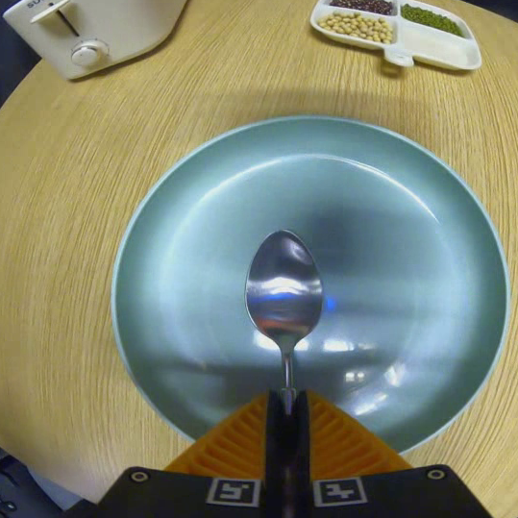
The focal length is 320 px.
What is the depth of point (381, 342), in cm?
17.0
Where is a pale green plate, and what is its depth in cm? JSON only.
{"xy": [416, 229], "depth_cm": 17.4}
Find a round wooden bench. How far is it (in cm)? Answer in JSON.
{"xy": [71, 229], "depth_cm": 20.4}
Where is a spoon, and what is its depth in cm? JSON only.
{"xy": [284, 290], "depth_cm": 16.2}
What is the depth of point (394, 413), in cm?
15.8
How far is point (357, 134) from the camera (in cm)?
16.3
